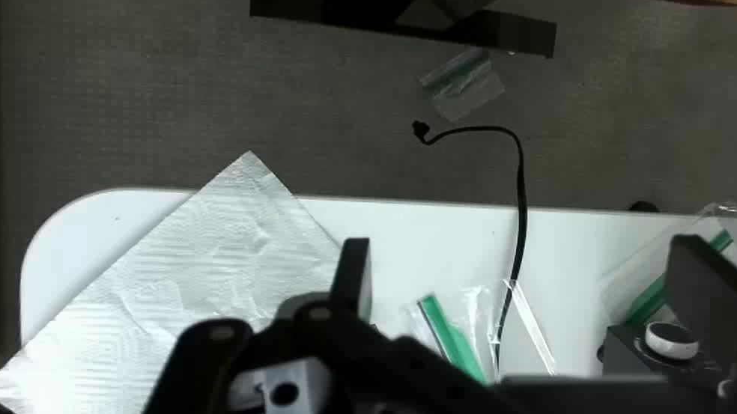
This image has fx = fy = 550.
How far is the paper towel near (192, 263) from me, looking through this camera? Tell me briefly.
Estimated at 45.3cm.
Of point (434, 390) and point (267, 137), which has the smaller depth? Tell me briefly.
point (434, 390)
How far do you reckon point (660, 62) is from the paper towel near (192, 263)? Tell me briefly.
Around 129.5cm.
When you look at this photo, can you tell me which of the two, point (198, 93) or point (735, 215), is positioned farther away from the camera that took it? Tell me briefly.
The more distant is point (198, 93).
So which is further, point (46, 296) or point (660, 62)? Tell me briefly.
The more distant is point (660, 62).
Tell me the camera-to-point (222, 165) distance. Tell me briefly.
Roughly 121.4cm.
